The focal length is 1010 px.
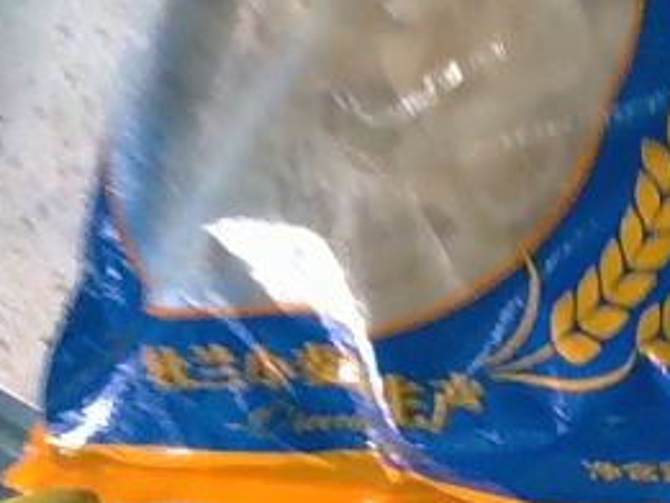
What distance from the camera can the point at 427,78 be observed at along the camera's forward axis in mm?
166

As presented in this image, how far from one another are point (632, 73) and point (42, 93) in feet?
0.68

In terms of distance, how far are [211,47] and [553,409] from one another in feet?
0.32

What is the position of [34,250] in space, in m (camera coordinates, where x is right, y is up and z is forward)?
(-0.086, 0.001, 0.309)

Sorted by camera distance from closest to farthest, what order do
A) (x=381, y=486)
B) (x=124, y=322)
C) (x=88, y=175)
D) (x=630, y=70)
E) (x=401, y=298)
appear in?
(x=630, y=70) < (x=401, y=298) < (x=381, y=486) < (x=124, y=322) < (x=88, y=175)

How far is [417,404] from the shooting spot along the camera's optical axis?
0.17 m

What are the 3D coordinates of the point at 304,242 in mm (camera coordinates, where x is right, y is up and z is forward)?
(-5, 2, 178)

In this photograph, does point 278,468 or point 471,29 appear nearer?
point 471,29

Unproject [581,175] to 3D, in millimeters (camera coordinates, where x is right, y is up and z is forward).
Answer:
(37, 11, 147)

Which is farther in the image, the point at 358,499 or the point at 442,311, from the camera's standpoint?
the point at 358,499

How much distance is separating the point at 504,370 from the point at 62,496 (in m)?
0.08

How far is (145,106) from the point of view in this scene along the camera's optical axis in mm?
207

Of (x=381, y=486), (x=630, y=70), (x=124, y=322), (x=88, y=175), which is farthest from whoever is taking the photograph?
(x=88, y=175)

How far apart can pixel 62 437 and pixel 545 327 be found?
0.12 metres

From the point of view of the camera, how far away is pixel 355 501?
0.20 meters

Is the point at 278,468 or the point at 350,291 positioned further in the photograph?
the point at 278,468

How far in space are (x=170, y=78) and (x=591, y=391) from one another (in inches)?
4.13

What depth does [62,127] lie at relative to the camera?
29.9 cm

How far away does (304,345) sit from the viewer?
7.33 inches

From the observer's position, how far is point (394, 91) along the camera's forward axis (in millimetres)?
169

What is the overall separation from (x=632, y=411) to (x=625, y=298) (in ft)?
0.06

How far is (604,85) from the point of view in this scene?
0.15m

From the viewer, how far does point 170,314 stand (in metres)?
0.20
